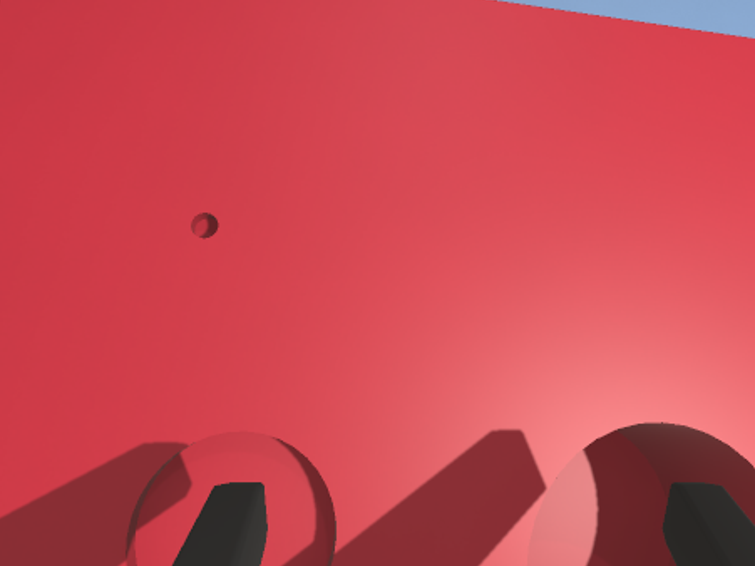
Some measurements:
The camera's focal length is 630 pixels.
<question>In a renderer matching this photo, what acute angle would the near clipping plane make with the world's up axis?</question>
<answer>Approximately 78°.</answer>
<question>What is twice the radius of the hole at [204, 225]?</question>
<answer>Approximately 0.2 in.</answer>
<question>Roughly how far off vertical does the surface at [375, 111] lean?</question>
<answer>Approximately 90°.</answer>
